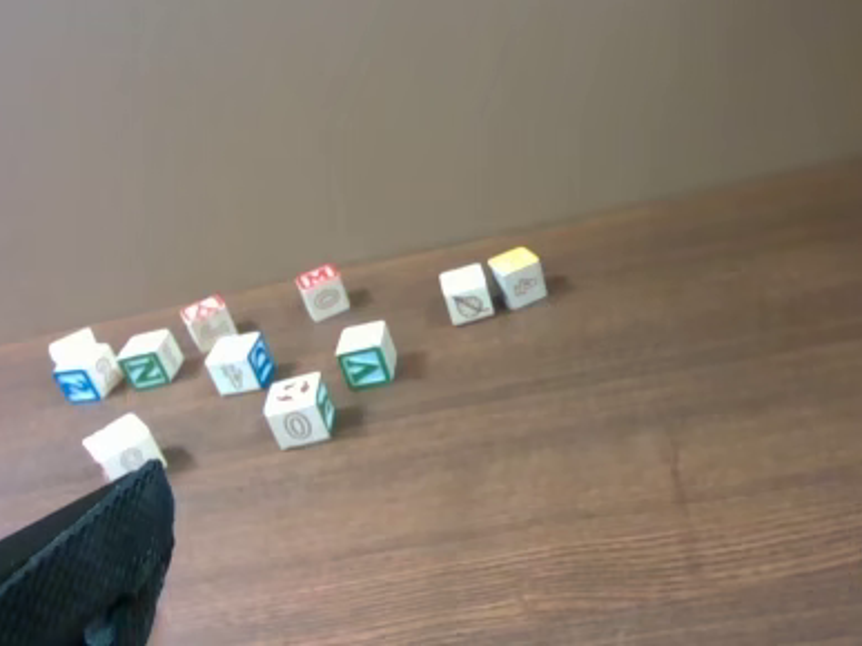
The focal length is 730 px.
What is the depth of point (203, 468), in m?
0.425
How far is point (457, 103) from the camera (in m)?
0.590
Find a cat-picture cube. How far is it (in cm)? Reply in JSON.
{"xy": [239, 359], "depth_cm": 48.2}
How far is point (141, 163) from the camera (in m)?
0.595
